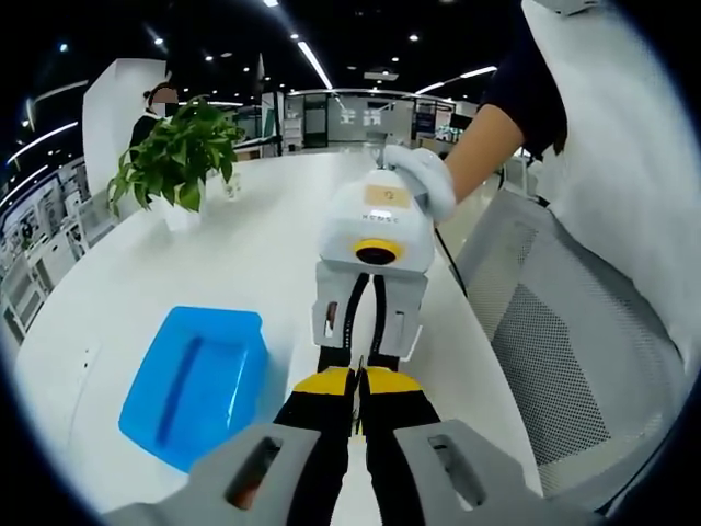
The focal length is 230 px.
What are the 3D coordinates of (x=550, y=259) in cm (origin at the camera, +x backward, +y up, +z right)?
(-21.3, 0.5, 24.4)

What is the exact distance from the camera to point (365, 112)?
16.199 feet

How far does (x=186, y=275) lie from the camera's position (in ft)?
1.103

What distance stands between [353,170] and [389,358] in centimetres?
97.7

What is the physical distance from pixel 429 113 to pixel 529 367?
660.8cm

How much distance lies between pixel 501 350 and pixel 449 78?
619.5 centimetres

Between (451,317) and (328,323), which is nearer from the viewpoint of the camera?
(328,323)

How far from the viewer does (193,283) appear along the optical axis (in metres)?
0.321

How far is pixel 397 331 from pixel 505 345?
0.199 metres

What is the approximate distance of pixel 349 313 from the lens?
6.60 inches

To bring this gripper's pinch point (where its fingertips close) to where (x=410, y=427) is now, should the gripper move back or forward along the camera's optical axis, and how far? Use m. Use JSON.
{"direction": "back", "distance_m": 0.060}

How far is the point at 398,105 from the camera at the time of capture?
4878mm

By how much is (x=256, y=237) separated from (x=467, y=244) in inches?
16.01

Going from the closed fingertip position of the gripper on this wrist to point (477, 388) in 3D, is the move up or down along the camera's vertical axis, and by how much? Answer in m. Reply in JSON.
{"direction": "down", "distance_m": 0.071}

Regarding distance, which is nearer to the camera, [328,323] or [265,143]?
[328,323]

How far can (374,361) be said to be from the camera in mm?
153

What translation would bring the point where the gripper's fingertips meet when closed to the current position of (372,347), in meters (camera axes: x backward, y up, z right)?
(-0.044, -0.002, 0.009)

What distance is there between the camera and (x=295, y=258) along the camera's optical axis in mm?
389

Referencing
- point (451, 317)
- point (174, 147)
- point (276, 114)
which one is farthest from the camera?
point (276, 114)

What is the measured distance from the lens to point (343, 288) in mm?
170

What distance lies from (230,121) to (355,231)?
1.897ft

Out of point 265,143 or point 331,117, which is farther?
point 331,117

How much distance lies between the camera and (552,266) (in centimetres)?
20.8

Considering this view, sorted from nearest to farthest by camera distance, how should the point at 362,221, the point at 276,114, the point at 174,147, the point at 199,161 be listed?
the point at 362,221
the point at 174,147
the point at 199,161
the point at 276,114

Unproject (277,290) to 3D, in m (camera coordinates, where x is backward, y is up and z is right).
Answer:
(-0.317, -0.039, -0.111)

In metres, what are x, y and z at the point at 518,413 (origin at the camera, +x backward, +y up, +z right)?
(-0.154, -0.153, 0.167)

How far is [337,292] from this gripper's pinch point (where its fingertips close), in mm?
68
